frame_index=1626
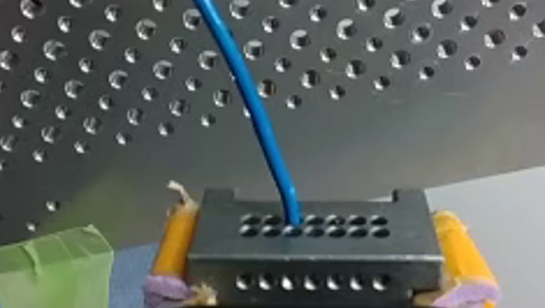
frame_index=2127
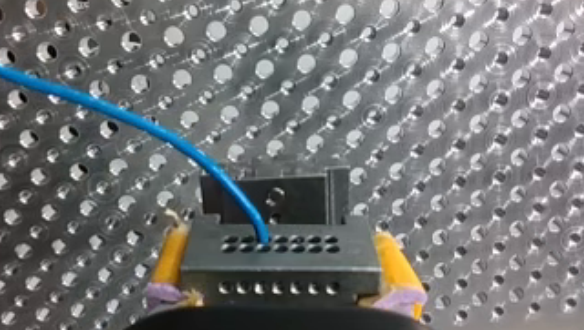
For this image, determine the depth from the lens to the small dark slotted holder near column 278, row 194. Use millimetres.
About 151 mm.
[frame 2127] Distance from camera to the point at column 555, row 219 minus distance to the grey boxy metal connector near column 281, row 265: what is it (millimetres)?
The point at column 555, row 219 is 167 mm farther back.
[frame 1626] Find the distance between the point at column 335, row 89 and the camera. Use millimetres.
That's 310 mm.
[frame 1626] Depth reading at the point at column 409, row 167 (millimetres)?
Roughly 333 mm from the viewpoint.
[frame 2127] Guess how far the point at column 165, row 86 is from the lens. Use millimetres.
Roughly 253 mm.
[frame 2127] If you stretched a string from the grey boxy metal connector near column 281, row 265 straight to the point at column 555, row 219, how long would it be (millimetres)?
215 mm
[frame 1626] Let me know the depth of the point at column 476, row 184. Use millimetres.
The camera is 340 mm from the point at column 476, row 184.
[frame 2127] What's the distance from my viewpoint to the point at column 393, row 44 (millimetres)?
Somewhere near 252 mm.
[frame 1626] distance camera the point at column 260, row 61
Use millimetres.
294 mm from the camera.
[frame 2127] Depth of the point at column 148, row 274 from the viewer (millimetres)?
Depth: 288 mm.
